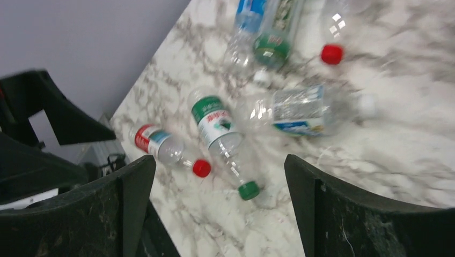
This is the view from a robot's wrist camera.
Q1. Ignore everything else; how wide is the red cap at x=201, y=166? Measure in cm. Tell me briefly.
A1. Roughly 3.2 centimetres.

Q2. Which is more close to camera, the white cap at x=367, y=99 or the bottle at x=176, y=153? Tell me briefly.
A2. The white cap, it seems.

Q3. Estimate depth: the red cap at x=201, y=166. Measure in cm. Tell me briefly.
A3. Around 40.7 centimetres.

